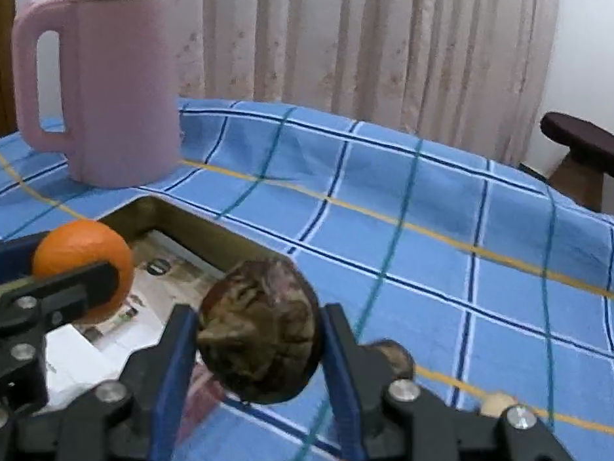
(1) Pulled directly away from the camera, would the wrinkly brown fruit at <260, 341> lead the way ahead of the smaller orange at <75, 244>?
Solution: no
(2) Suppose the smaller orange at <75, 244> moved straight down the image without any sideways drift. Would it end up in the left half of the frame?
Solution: yes
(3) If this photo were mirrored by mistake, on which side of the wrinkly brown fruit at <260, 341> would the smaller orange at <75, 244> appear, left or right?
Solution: right
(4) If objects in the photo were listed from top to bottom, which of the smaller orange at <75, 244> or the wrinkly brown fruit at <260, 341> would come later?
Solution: the wrinkly brown fruit
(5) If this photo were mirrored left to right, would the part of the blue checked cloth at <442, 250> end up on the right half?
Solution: no
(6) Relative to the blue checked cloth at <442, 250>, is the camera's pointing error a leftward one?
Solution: yes
